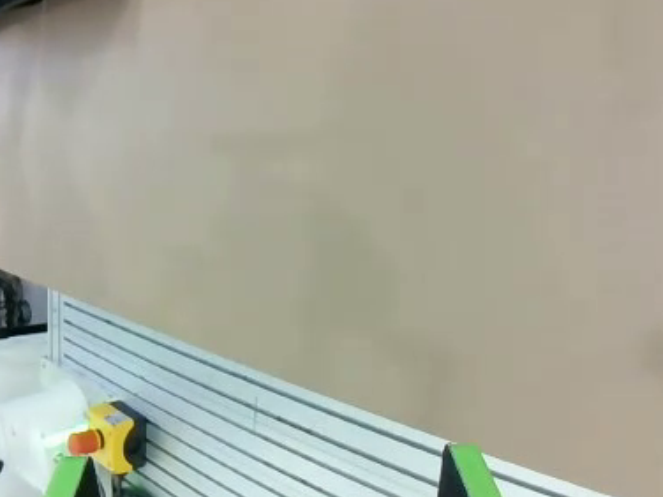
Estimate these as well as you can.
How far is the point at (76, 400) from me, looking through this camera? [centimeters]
92.2 cm

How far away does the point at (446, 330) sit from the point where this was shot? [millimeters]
387 mm

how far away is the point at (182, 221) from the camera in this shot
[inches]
21.5 in

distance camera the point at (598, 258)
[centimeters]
32.5 cm

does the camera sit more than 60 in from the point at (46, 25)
no

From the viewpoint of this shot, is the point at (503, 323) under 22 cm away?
no

